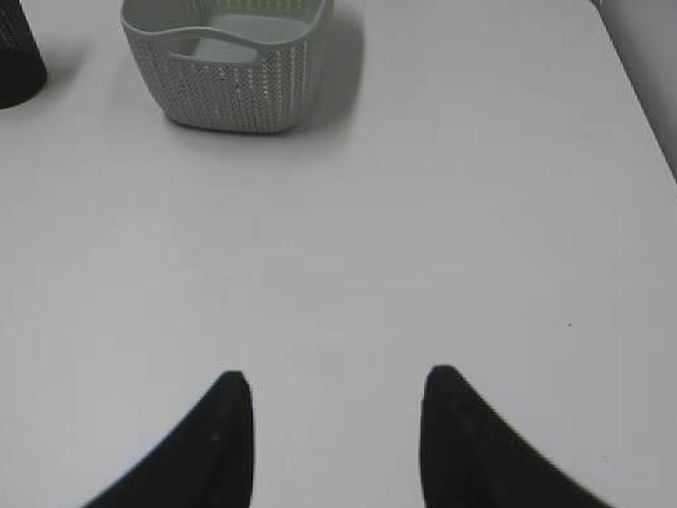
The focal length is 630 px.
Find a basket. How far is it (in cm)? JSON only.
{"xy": [228, 65], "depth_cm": 45.0}
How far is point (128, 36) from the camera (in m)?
0.45
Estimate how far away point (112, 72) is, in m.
0.56
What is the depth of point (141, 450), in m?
0.35
